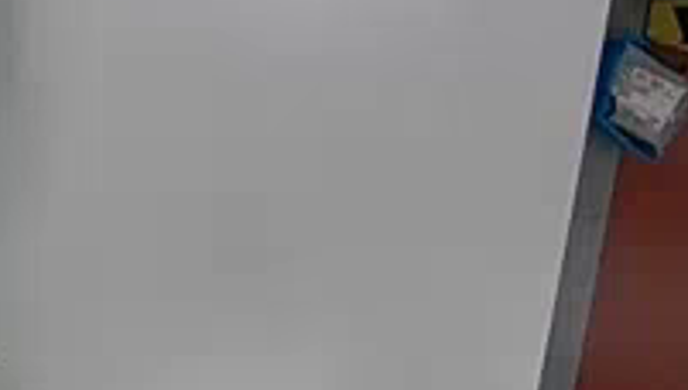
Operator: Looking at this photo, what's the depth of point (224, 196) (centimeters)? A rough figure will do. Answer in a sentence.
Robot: In this image, the depth of point (224, 196) is roughly 27 centimeters.
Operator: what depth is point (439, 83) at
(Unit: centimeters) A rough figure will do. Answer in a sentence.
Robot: The camera sees point (439, 83) at a depth of 34 centimeters.
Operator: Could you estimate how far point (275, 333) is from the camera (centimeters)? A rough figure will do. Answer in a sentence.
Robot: The distance between the lens and point (275, 333) is 30 centimeters.
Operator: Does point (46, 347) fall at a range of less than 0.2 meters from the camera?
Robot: no
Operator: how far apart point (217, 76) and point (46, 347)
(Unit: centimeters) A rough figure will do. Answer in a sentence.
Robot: A straight line from point (217, 76) to point (46, 347) would be 11 centimeters long.
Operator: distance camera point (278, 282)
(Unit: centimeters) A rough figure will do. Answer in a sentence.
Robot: The depth of point (278, 282) is 30 centimeters.
